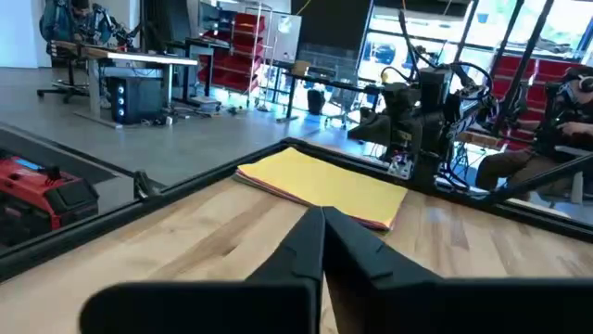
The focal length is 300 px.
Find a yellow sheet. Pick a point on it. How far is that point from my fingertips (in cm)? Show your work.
Where the fingertips would meet: pixel (326, 223), depth ≈ 11.0 cm
Yellow sheet: pixel (328, 186), depth ≈ 61.5 cm
Ahead = object depth − fingertip depth = 61.5 − 11.0 = 50.5 cm
Right of the fingertips ≈ 5.0 cm
Down from the fingertips ≈ 1.3 cm
Total distance = √(ahead² + right² + down²) = √(50.5² + 5.0² + 1.3²) = 50.8 cm
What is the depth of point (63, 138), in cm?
268.1
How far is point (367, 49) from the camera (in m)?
3.566
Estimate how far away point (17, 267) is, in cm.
28.9
